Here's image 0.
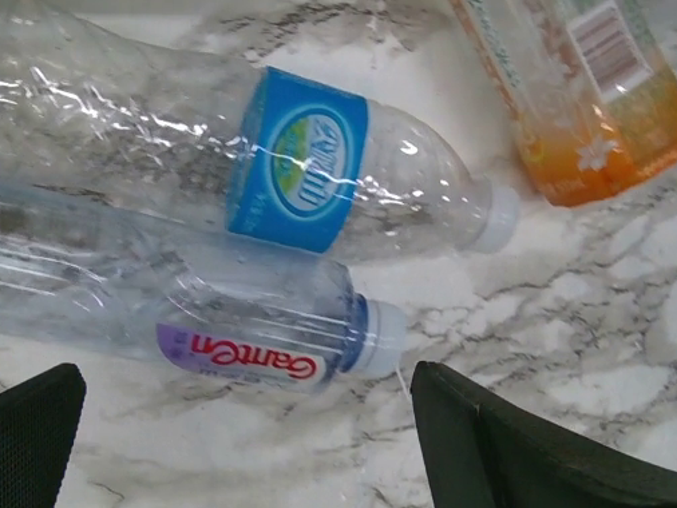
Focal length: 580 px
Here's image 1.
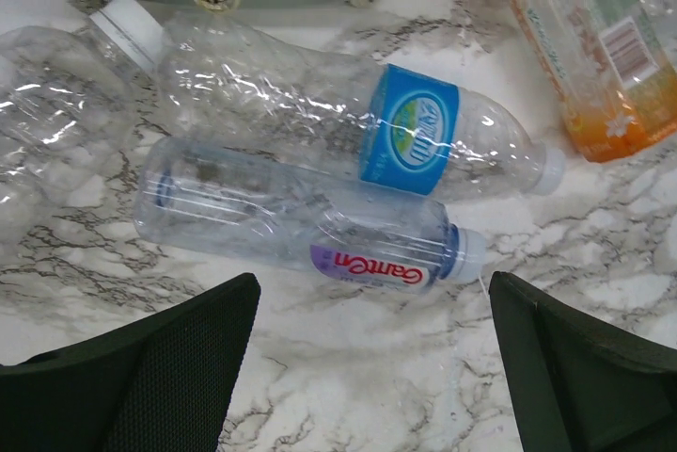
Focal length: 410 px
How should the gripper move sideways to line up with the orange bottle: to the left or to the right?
right
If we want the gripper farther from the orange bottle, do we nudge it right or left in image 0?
left
